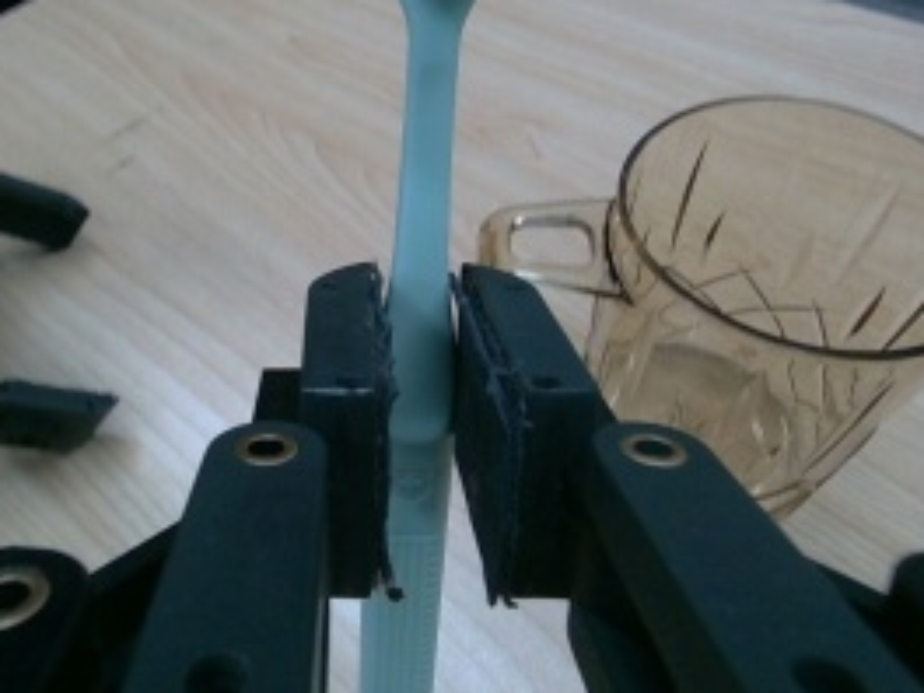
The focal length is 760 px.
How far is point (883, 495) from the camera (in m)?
0.220
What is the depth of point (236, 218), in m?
0.317
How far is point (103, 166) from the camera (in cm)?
34.8
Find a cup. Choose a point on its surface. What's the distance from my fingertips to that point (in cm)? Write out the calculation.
Where the fingertips would meet: at (412, 324), depth ~ 11.2 cm
Cup: at (799, 264), depth ~ 19.5 cm
Ahead = object depth - fingertip depth = 19.5 - 11.2 = 8.3 cm
Right of the fingertips ~ 10.7 cm
Down from the fingertips ~ -1.0 cm
Total distance = sqrt(ahead**2 + right**2 + down**2) = sqrt(8.3**2 + 10.7**2 + (-1.0)**2) = 13.6 cm
